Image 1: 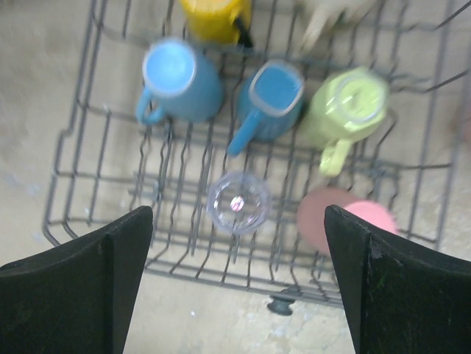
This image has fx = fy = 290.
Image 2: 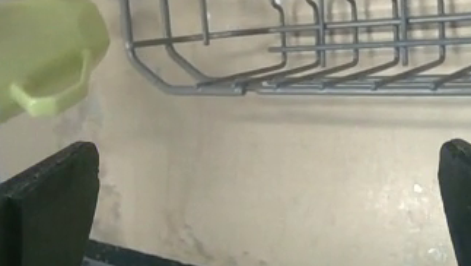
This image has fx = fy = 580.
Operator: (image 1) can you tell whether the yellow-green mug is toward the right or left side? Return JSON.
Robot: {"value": "right"}
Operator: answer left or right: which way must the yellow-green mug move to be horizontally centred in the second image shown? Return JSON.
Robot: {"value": "right"}
